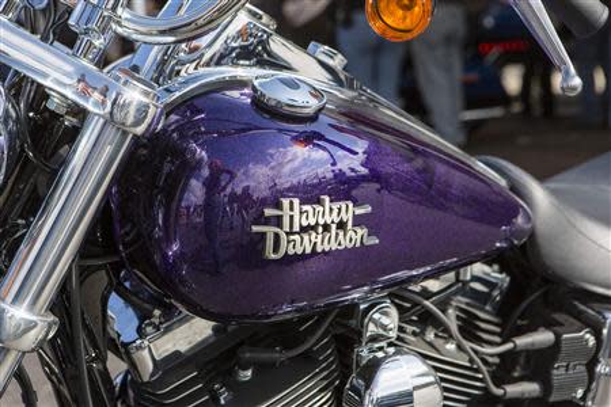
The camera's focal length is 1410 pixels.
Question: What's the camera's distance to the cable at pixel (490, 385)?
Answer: 2.09 m

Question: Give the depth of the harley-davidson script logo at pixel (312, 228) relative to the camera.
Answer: 1.75 m

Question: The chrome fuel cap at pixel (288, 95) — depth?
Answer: 1.74 m

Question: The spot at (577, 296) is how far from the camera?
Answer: 2.16 m

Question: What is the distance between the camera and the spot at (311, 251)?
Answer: 1.76 m

